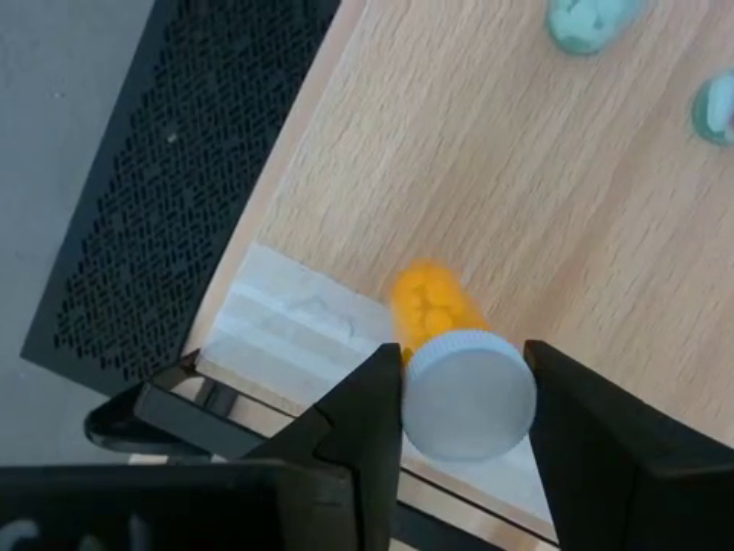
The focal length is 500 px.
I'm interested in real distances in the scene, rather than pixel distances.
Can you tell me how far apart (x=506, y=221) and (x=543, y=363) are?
0.075 meters

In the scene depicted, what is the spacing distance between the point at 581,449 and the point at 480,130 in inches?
4.31

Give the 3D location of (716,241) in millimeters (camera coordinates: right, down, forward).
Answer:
(113, -11, 150)

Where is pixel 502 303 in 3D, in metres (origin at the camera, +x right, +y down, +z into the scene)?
(0.045, 0.009, 0.159)

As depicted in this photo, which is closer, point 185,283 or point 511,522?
point 511,522

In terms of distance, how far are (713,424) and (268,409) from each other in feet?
0.496

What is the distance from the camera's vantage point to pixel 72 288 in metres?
0.625

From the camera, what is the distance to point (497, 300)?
15.9 cm

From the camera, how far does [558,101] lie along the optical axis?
0.151 m

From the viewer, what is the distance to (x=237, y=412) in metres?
0.172

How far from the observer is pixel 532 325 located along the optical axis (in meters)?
0.159

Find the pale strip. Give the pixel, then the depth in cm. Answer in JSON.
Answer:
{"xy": [294, 328], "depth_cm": 16.6}

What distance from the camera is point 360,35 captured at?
0.155 meters

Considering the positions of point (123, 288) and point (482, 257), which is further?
point (123, 288)

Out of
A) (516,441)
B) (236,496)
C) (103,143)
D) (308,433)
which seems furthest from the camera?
(103,143)

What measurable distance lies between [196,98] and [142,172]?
105 millimetres

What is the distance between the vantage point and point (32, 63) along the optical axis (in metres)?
1.118

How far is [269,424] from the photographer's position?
17.2cm

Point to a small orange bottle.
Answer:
(425, 302)
